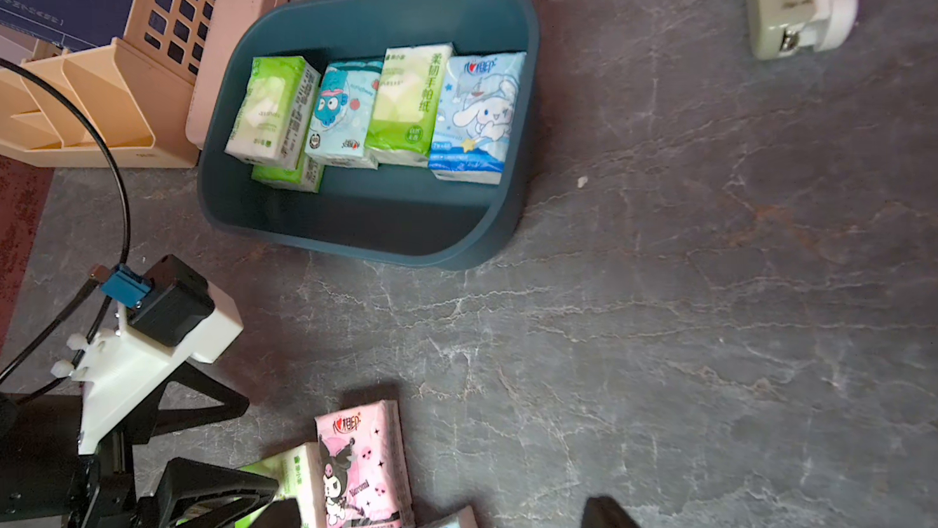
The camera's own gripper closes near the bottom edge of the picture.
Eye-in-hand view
Q1. Operator question: is the pale green packet at (398, 137) to the gripper's left in this view? Reply YES or NO.
A1. YES

Q2. At what distance from the camera does the pale green packet at (398, 137) appear, in millimeters?
A2. 290 mm

Q3. How far do you have to raise or lower the gripper, in its own frame, to point straight at the pale green packet at (398, 137), in millimeters?
A3. 40 mm up

